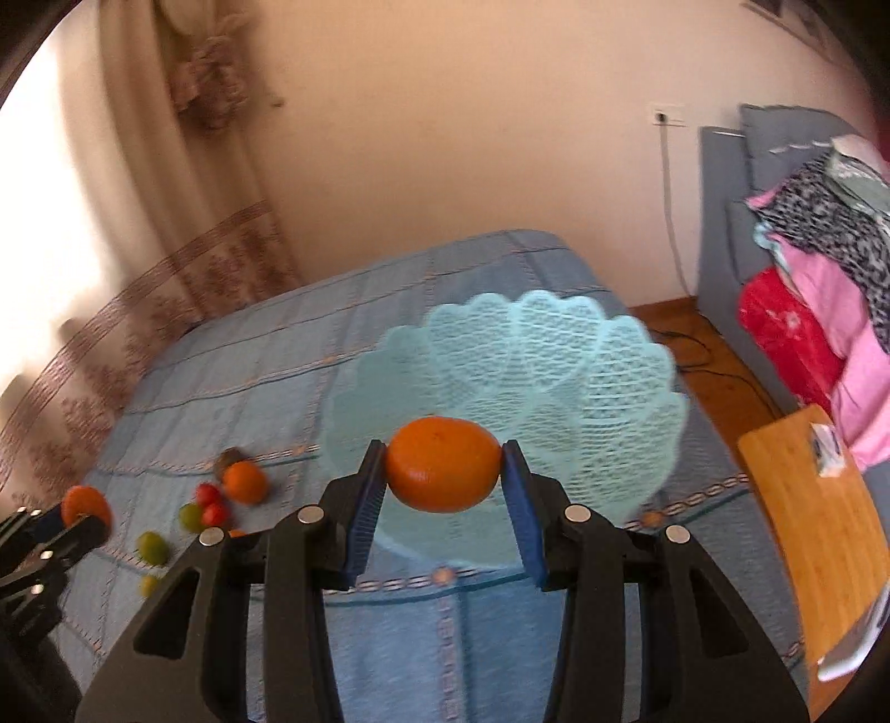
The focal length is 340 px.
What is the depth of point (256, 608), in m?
0.16
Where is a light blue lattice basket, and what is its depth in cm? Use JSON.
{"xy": [551, 375], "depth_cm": 25.2}
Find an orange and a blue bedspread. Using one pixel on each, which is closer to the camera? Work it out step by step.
Orange: pixel (443, 465), depth ~ 10.4 cm
Blue bedspread: pixel (424, 641), depth ~ 13.8 cm
Comparison: 10.4 < 13.8
Answer: orange
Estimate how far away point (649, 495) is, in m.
0.12
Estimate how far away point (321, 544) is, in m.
0.07
